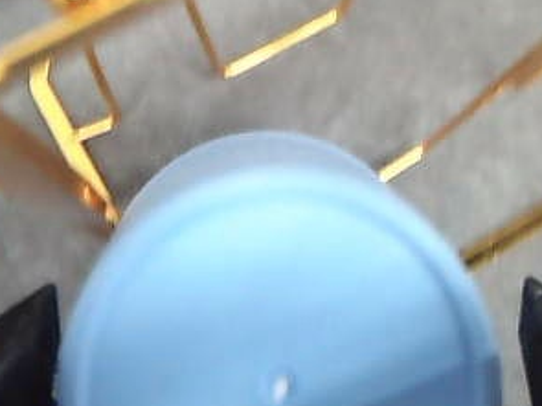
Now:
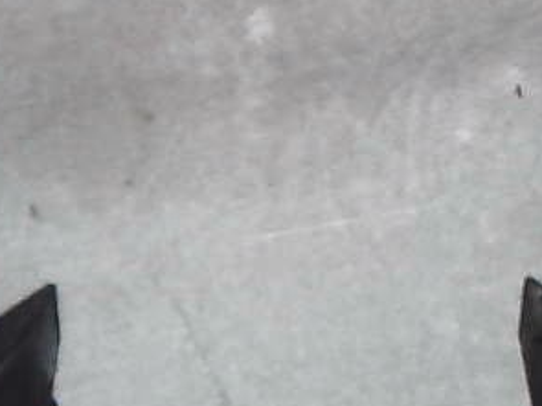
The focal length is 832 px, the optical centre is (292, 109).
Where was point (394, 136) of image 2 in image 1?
out of view
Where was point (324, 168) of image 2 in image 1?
out of view
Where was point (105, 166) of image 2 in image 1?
out of view
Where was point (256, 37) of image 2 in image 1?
out of view
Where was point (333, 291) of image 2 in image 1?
out of view
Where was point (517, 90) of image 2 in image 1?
out of view
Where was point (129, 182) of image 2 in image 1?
out of view
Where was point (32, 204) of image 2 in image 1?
out of view
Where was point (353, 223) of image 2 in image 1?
out of view
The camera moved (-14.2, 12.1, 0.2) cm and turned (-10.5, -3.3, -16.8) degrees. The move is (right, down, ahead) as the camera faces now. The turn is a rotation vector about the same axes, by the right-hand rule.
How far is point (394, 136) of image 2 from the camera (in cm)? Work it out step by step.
In image 1: out of view, so can't triangulate
Depth by eye: about 25.0 cm
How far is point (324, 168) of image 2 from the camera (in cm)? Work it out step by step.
In image 1: out of view, so can't triangulate
Depth by eye: about 24.9 cm
